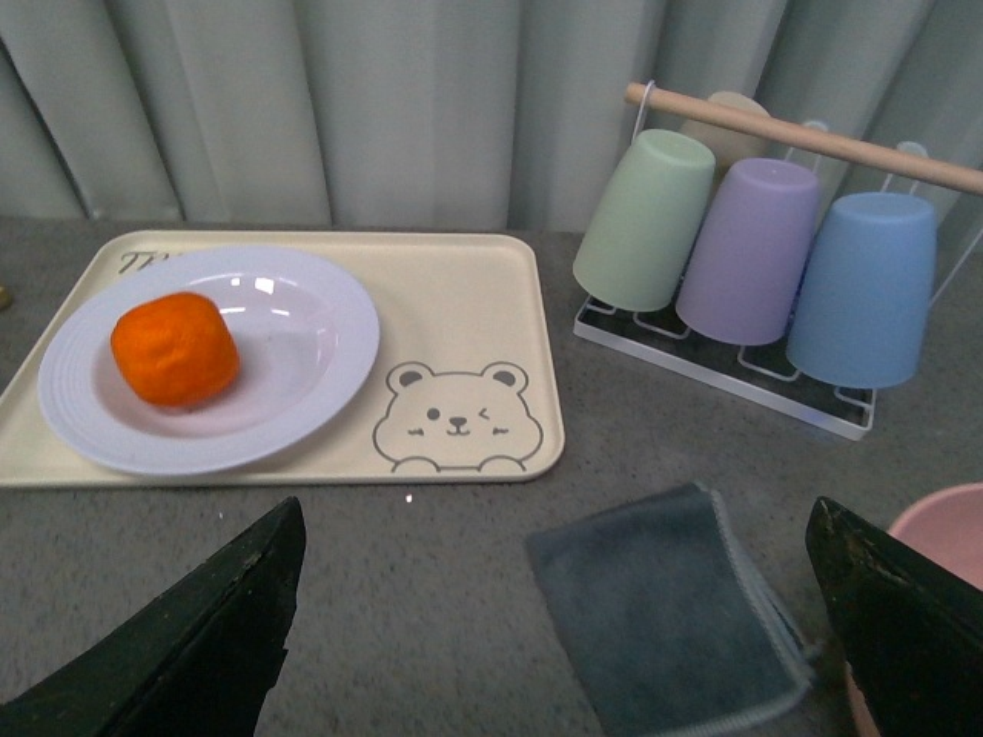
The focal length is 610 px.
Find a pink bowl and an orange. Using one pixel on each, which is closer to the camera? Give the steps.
Pink bowl: at (940, 525), depth ≈ 29.6 cm
Orange: at (175, 353), depth ≈ 37.6 cm
Depths: 29.6 < 37.6
Closer to the camera: pink bowl
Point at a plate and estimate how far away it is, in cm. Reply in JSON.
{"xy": [301, 321], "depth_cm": 49.1}
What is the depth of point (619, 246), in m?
0.415
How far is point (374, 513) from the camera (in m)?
0.377
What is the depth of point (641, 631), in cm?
32.4
